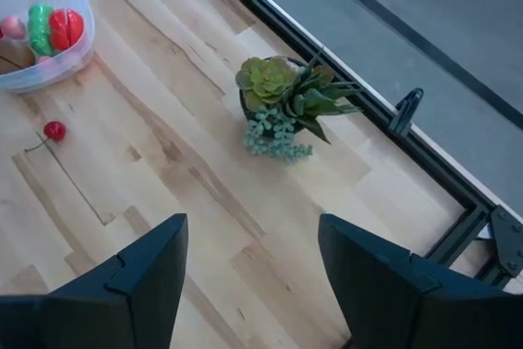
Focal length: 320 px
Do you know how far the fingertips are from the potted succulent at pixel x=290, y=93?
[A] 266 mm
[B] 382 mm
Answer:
[A] 266 mm
